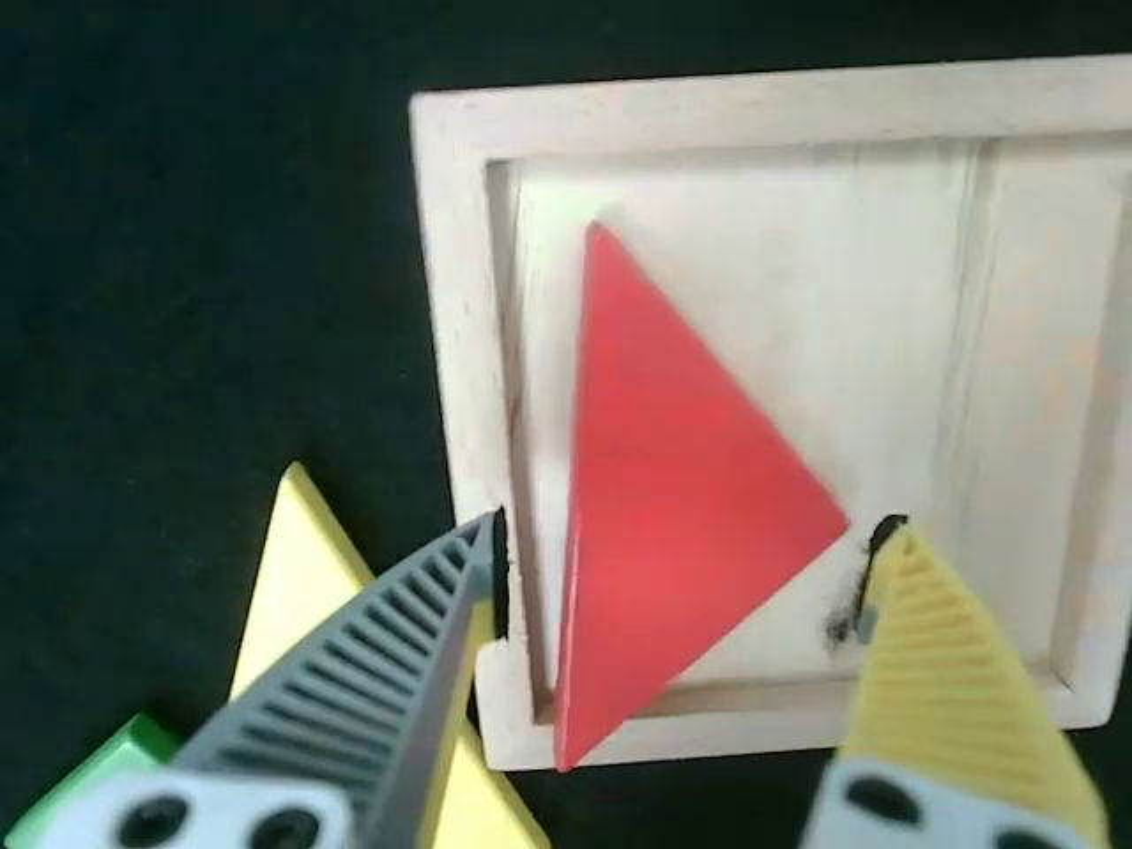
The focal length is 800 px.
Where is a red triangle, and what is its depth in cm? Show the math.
Location: (664, 513)
Endpoints: (570, 496), (842, 514)
Span in pixels = √((842 - 570)² + (514 - 496)²) = 273 px
True span ≈ 4.6 cm
Distance from the camera = focal length × true span / span in pixels = 800 × 4.6 / 273 = 13.5 cm
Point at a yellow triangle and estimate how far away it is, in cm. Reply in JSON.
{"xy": [292, 568], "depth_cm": 13.7}
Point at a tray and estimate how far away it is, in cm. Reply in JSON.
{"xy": [743, 115], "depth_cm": 11.9}
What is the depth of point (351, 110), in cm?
11.9
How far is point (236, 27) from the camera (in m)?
0.115
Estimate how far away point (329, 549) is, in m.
0.136
